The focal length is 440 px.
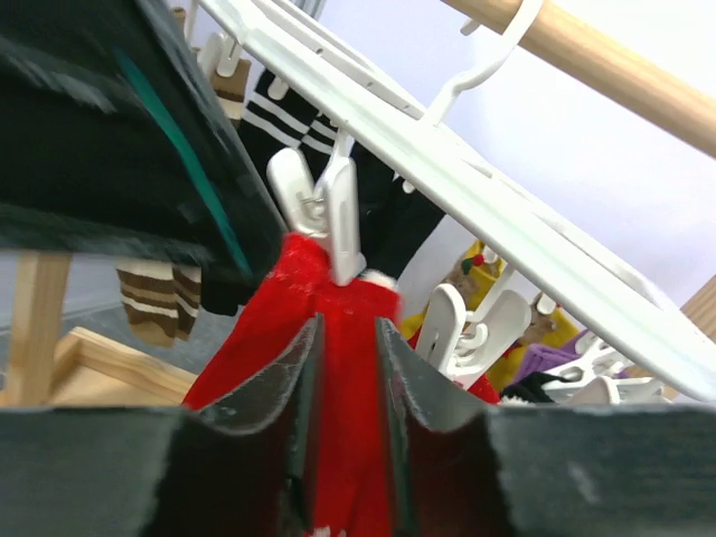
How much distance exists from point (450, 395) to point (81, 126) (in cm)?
7.6

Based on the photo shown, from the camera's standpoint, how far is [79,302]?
65.9 cm

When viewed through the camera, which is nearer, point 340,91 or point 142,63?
point 142,63

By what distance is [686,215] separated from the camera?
474 mm

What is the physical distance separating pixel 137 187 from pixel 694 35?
61.3 cm

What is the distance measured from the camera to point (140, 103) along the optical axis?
0.07 meters

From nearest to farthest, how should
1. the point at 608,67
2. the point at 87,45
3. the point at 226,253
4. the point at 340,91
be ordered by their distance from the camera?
the point at 87,45 → the point at 226,253 → the point at 340,91 → the point at 608,67

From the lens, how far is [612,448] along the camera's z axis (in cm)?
3.2

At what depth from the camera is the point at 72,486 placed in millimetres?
32

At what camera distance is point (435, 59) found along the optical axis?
1.965 ft

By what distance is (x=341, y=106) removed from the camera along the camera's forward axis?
14.4 centimetres

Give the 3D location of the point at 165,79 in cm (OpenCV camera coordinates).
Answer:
(-2.9, -2.8, 6.5)

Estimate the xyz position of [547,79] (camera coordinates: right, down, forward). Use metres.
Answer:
(0.231, -0.229, 0.523)

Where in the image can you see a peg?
(327, 213)

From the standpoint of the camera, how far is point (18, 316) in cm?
37.7

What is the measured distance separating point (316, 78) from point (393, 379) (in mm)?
102

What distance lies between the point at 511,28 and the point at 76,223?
0.25 m

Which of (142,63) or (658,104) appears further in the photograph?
(658,104)
